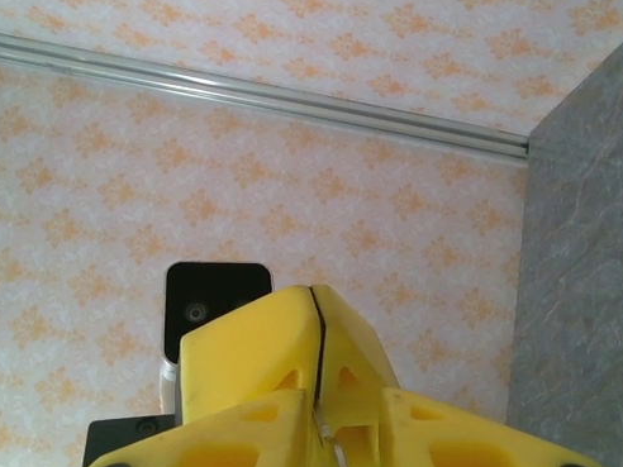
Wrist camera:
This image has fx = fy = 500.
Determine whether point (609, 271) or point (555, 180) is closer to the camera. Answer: point (609, 271)
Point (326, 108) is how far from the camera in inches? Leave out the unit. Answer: 30.0
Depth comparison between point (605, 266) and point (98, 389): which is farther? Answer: point (98, 389)
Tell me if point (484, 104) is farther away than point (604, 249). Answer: Yes.
